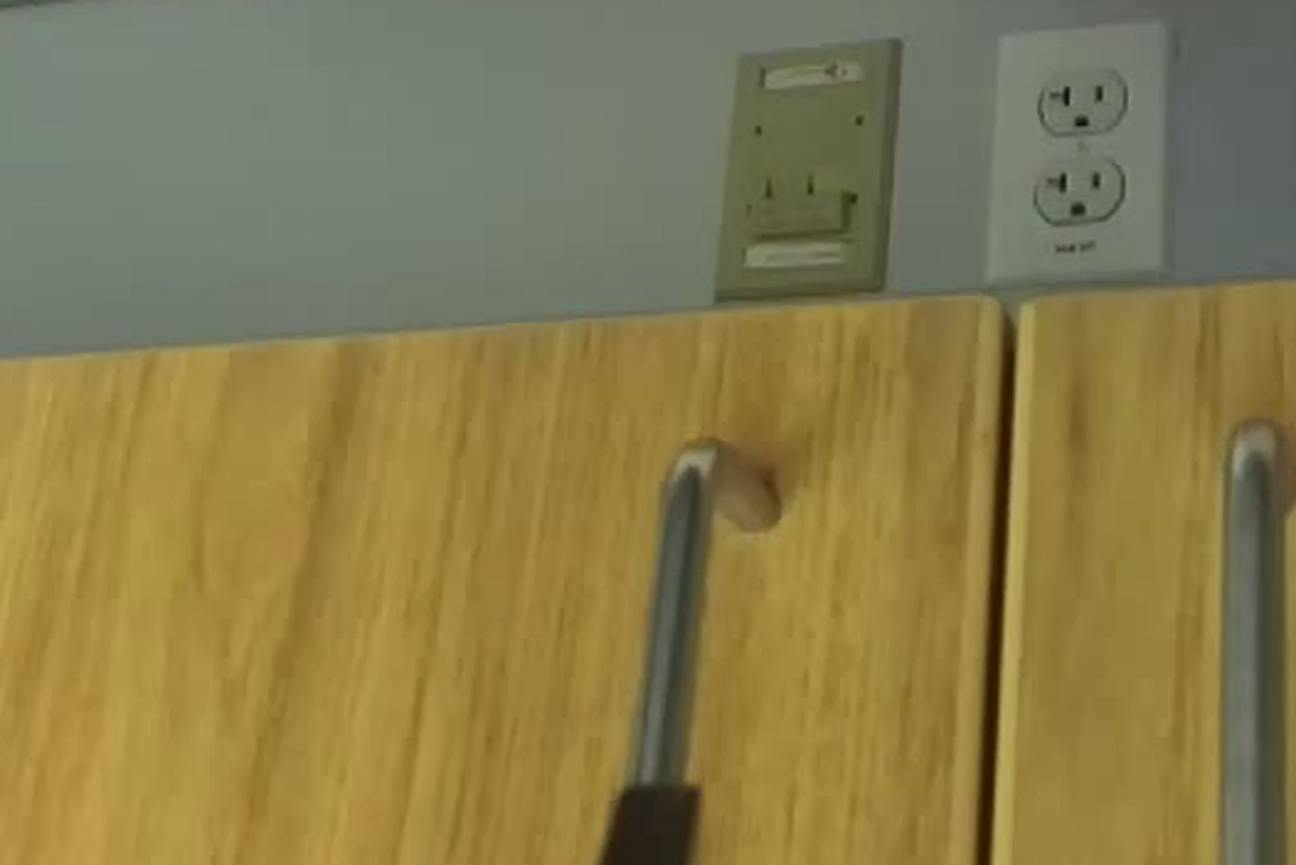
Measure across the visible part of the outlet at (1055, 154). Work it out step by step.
Physical size ≈ 6.6 cm
Opposite edges: (994, 154), (1166, 154)
Size in pixels = 1166 - 994 = 172 px
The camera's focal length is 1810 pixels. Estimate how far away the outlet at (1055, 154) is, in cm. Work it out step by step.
Distance = focal length * physical size / size in pixels = 1810 * 6.6 / 172 = 69.5 cm
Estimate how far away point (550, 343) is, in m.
0.303
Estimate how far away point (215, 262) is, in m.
0.810
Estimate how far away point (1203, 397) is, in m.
0.270
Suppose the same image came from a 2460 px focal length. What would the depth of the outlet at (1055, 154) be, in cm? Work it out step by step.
Distance = focal length * physical size / size in pixels = 2460 * 6.6 / 172 = 94.4 cm
